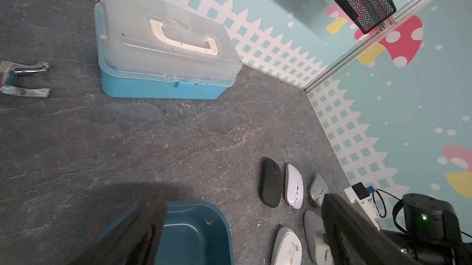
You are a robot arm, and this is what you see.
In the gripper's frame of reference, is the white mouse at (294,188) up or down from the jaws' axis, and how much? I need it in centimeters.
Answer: down by 28.9 centimeters
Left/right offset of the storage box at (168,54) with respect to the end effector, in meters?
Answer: left by 0.119 meters
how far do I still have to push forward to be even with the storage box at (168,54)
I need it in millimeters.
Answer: 232 millimeters
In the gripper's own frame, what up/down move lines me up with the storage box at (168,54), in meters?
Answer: up by 0.031 meters
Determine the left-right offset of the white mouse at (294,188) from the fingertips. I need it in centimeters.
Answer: right by 13.9 centimeters
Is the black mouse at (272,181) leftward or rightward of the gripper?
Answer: right
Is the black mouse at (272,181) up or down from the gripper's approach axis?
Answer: down
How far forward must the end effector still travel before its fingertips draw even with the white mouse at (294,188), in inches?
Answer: 9.9 inches
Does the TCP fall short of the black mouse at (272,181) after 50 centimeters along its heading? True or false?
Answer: false
